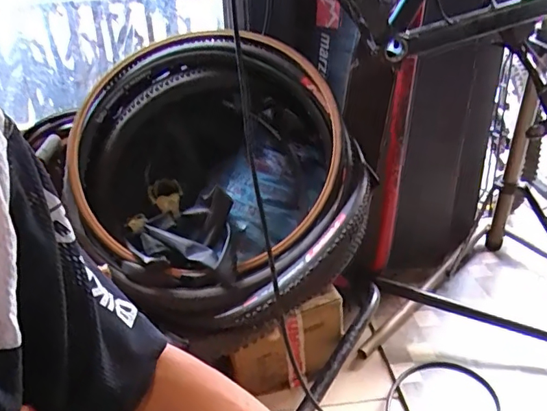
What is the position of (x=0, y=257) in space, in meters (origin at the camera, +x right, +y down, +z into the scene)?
(-0.146, 0.028, 0.268)

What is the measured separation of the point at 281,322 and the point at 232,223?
25.7 centimetres

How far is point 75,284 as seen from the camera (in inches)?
12.75

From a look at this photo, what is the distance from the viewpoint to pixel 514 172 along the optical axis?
1.492 m

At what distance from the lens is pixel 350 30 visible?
1183 mm

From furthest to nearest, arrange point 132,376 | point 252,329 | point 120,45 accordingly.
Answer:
point 120,45 → point 252,329 → point 132,376

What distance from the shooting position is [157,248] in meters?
1.111

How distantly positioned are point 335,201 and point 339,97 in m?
0.308

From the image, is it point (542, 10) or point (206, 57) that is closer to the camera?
point (542, 10)

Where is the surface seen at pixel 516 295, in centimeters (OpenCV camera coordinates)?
(73.6, 27.2, 151.1)

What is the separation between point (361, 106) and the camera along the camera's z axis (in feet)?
4.032

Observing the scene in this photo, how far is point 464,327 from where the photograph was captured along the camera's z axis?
1375 millimetres

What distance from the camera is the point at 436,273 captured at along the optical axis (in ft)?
4.844

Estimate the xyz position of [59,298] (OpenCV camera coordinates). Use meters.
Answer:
(-0.135, 0.058, 0.313)

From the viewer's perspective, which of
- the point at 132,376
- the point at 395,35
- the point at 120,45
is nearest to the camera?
the point at 132,376

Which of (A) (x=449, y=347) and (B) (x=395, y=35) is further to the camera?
(A) (x=449, y=347)

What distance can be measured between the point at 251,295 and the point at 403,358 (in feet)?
1.802

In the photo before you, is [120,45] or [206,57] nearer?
[206,57]

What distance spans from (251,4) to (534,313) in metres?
1.160

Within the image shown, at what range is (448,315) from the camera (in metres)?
1.392

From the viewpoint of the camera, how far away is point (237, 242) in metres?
1.171

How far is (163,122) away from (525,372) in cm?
114.9

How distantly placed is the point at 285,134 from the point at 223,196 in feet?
0.760
